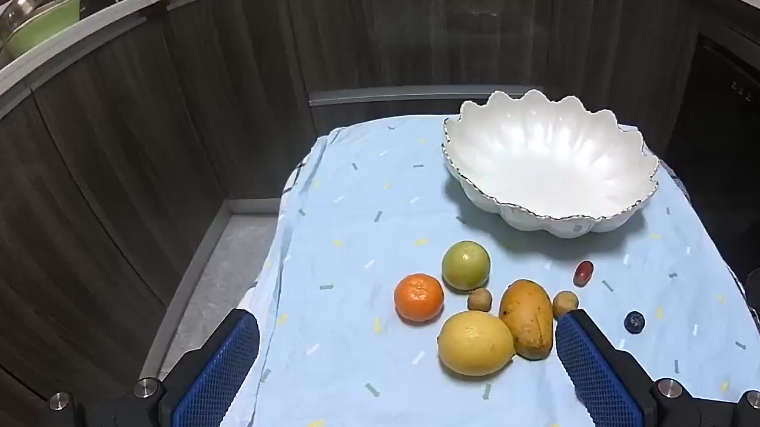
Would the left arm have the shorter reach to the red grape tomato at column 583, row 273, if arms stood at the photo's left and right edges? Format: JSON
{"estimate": "no"}
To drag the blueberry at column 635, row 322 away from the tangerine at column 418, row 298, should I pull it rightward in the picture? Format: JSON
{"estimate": "yes"}
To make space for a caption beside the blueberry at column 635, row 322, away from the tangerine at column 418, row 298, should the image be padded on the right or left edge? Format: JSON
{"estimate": "right"}
